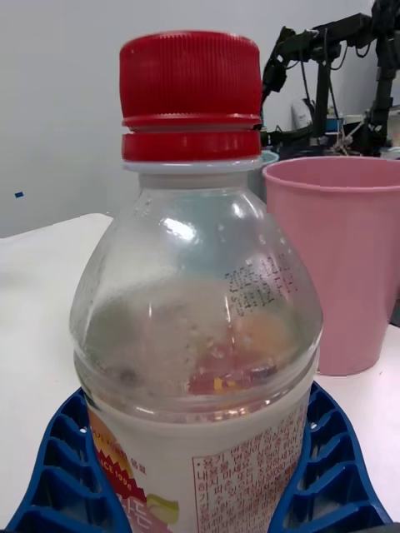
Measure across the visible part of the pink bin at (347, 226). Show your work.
True size ~ 26.5 cm
Edge pixels: (331, 156), (331, 374)
Size in pixels = 374 - 156 = 218 px
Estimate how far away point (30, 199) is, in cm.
135.6
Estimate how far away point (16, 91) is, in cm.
121.2
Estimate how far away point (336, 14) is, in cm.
237.0
